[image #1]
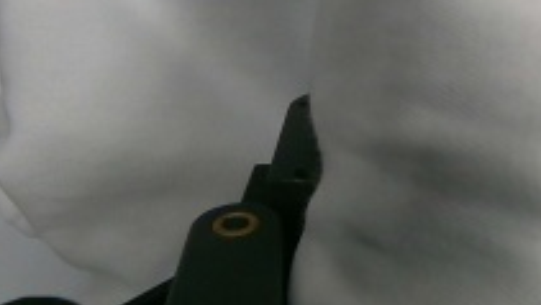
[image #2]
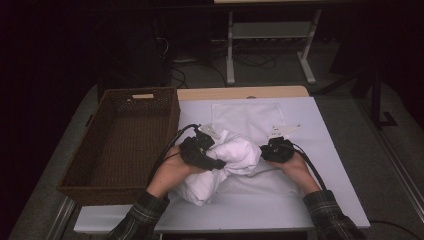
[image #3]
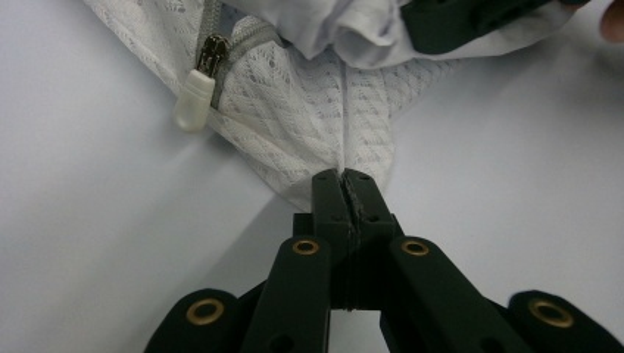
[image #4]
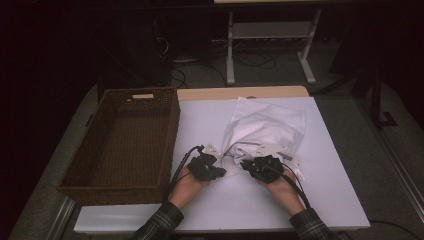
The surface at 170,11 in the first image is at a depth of 16.2 cm.
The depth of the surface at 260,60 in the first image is 16.5 cm.
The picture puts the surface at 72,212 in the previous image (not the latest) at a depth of 10.4 cm.
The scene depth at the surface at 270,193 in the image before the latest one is 11.3 cm.
